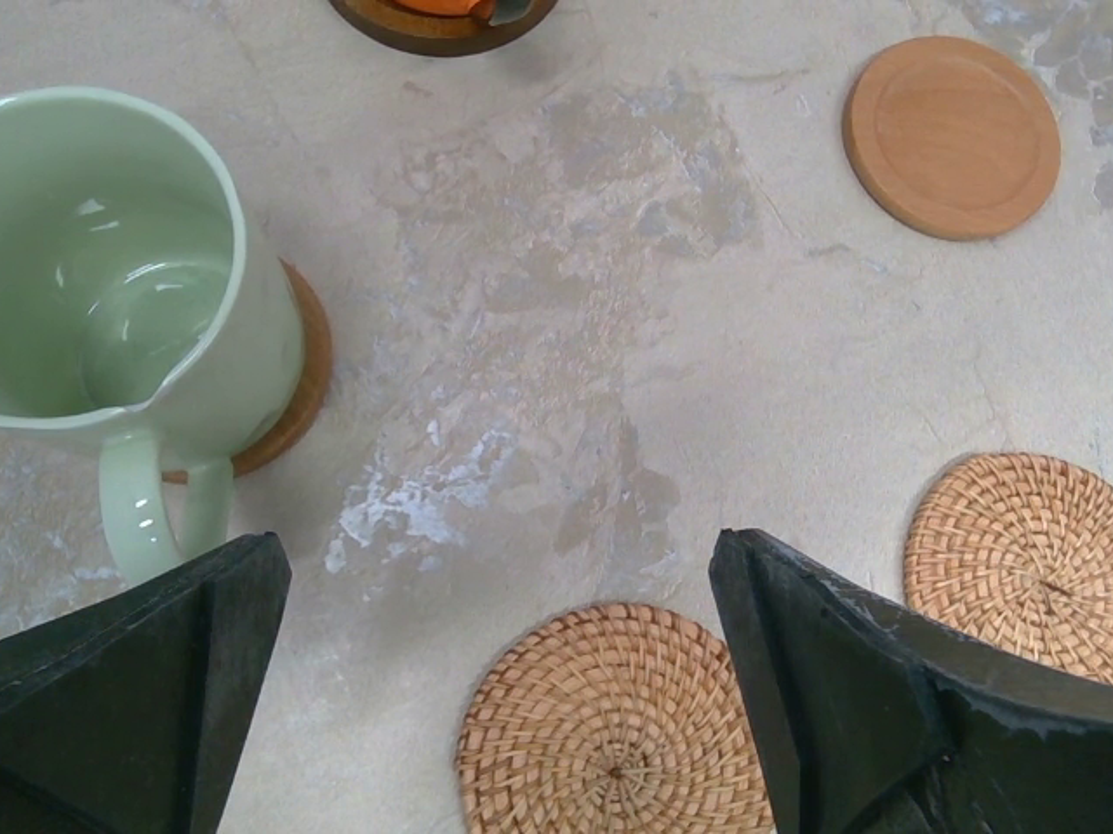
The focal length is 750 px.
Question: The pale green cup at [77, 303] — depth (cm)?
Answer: Around 23.9 cm.

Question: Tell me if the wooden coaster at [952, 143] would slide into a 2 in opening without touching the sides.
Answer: no

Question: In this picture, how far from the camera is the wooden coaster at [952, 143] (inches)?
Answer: The wooden coaster at [952, 143] sits about 11.9 in away.

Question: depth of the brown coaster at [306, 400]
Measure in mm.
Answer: That's 261 mm.

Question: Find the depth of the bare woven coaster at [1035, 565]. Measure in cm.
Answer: It's about 26.8 cm away.

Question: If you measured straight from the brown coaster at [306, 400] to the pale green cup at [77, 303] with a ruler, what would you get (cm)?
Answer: They're about 7.8 cm apart.

